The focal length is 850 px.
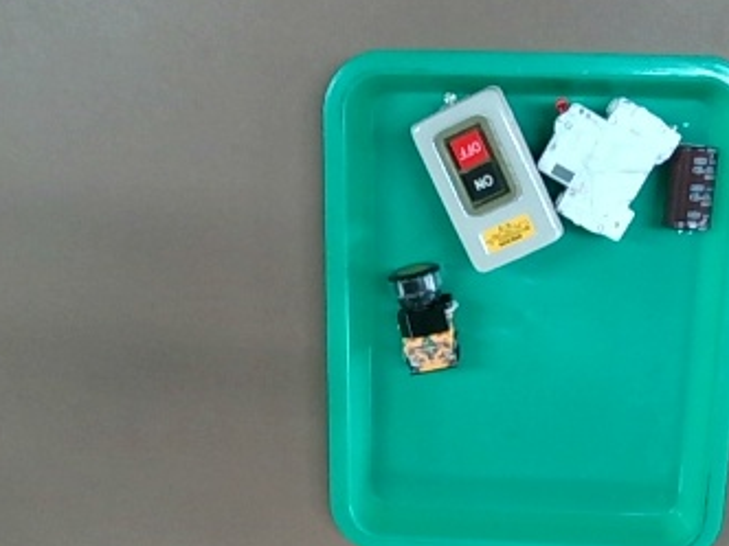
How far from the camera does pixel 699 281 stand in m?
0.532

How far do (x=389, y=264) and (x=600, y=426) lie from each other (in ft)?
0.592

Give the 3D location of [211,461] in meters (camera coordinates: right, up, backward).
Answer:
(-0.108, -0.136, -0.615)

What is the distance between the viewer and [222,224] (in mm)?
580

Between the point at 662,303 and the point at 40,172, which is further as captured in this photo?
the point at 40,172

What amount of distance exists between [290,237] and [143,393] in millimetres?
157

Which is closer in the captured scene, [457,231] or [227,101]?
[457,231]

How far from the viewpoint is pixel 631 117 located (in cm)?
49.2

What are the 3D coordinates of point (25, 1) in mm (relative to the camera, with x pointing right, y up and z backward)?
(-213, 171, -575)

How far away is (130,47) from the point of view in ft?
1.866

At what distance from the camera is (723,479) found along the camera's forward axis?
0.527 metres

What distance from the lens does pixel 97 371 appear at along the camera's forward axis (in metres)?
0.616

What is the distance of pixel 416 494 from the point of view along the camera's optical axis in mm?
592

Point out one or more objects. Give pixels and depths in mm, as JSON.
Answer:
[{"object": "green tray", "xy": [536, 450], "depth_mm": 573}]

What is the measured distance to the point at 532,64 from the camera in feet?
1.671

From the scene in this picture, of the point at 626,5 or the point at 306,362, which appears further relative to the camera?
the point at 306,362

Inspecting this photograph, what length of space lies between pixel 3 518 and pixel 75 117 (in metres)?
0.304

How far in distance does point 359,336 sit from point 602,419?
6.87 inches
